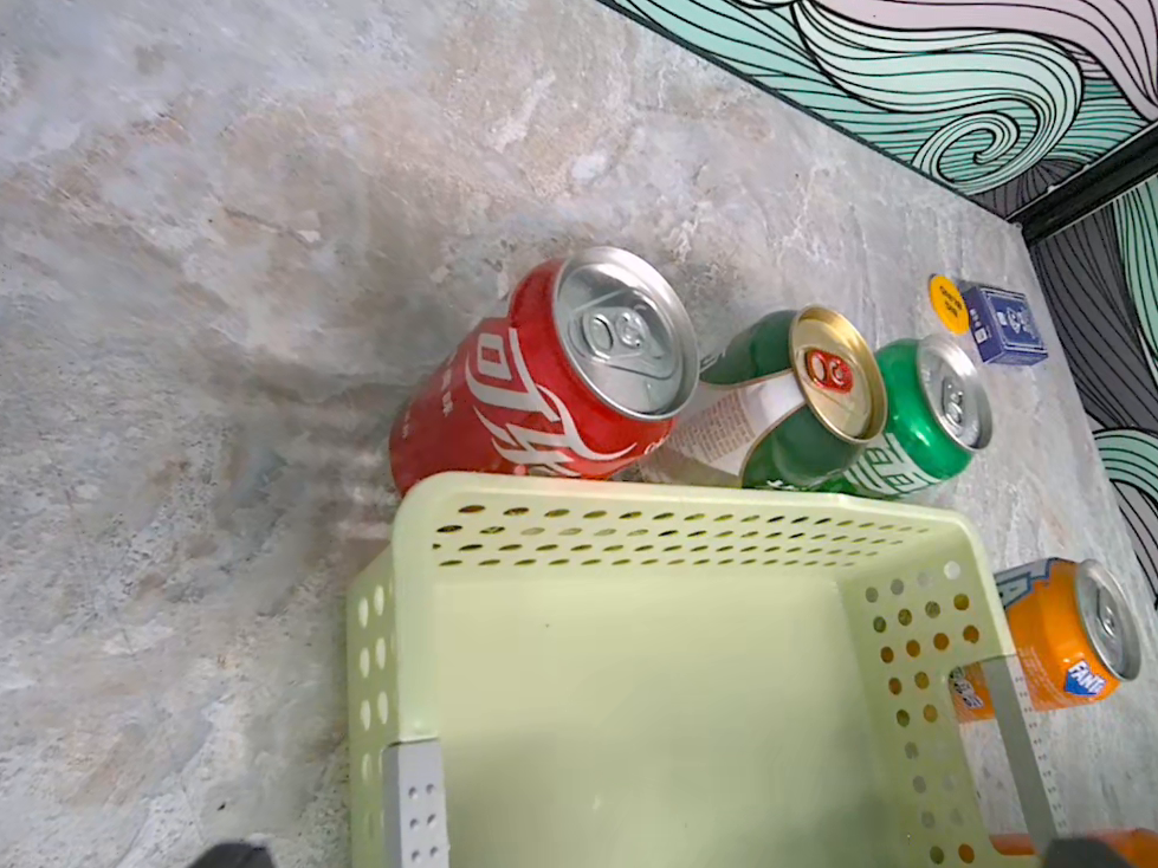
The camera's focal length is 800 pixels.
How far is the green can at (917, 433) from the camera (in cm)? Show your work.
Physical size ≈ 7.5 cm
Edge pixels: (891, 498), (956, 341)
Size in the image = sqrt((956 - 891)^2 + (498 - 341)^2) = 170 px
Distance from the camera = focal length * physical size / size in the image = 800 * 7.5 / 170 = 35.3 cm
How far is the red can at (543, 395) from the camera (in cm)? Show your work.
Physical size ≈ 6.0 cm
Edge pixels: (474, 328), (619, 469)
Size in the image = sqrt((619 - 474)^2 + (469 - 328)^2) = 202 px
Distance from the camera = focal length * physical size / size in the image = 800 * 6.0 / 202 = 23.8 cm
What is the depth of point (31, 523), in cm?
22.8
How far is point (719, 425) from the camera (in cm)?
31.0
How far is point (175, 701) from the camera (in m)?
0.234
